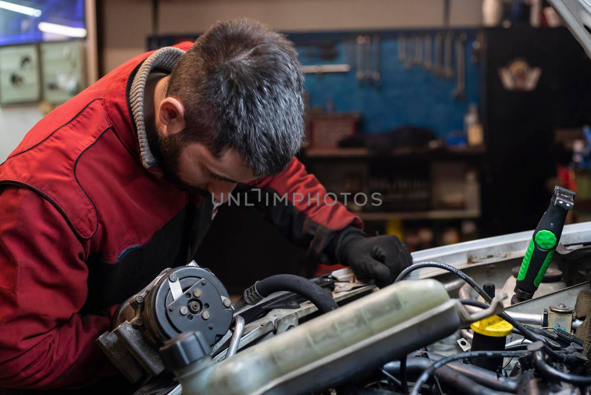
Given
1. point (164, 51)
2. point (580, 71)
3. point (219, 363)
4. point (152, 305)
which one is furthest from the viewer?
point (580, 71)

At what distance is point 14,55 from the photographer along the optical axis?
151 inches

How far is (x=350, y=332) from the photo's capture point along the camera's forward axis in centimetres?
58

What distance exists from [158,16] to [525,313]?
4.12 m

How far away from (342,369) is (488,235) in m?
3.39

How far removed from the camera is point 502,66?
3494mm

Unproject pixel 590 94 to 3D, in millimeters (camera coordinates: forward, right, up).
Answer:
(3498, 2186, 762)

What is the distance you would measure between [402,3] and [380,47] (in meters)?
0.45

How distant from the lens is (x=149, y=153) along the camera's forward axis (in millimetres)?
1002

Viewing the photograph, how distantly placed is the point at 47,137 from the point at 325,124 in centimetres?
299

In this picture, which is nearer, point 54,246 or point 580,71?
point 54,246

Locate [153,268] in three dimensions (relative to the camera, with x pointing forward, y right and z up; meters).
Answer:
(1.20, -0.36, -0.18)

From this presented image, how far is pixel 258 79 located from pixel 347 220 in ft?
2.05

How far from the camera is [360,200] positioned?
383cm

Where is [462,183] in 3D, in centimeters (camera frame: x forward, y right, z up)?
(392, 139, 11)

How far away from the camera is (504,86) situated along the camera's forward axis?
11.5ft

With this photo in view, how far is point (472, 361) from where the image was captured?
2.75ft

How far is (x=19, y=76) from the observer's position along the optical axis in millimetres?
3832

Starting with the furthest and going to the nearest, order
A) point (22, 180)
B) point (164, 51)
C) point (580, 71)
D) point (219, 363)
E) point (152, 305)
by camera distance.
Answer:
point (580, 71) > point (164, 51) > point (22, 180) > point (152, 305) > point (219, 363)

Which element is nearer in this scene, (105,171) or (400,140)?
(105,171)

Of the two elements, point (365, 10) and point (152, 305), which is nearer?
point (152, 305)

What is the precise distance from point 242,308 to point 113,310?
27 cm

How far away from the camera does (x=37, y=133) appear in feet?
3.30
